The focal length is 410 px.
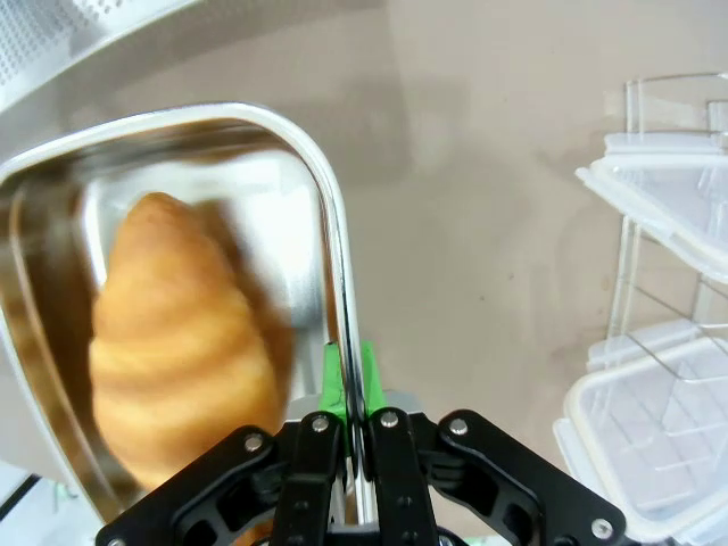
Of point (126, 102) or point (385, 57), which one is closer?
point (385, 57)

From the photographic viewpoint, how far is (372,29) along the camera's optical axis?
24.1 cm

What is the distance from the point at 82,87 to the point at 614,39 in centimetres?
42.1

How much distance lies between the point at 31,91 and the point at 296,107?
10.76 inches

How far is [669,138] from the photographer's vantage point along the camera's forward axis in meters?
0.24

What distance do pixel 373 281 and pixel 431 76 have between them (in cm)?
14.8

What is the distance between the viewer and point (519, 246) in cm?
27.9

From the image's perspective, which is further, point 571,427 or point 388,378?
point 388,378

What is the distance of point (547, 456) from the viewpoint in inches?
13.21

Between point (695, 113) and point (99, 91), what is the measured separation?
1.568ft

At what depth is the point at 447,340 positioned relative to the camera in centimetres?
30.6

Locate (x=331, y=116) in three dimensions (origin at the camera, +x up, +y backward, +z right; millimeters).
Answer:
(111, -262, -21)

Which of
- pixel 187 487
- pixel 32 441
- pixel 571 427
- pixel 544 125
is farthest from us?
pixel 32 441

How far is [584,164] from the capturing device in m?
0.26

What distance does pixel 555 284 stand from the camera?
0.28 m

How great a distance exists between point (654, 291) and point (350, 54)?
29.2 cm

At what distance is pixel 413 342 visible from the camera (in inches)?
12.18

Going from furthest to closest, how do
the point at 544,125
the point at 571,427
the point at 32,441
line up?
the point at 32,441 → the point at 544,125 → the point at 571,427

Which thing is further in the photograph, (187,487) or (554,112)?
(554,112)

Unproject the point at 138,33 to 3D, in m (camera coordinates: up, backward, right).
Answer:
(0.194, -0.248, -0.176)

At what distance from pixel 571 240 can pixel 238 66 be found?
0.27 meters

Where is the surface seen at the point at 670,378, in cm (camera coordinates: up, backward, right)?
(-8.8, -30.0, 28.2)

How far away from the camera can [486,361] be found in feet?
1.01
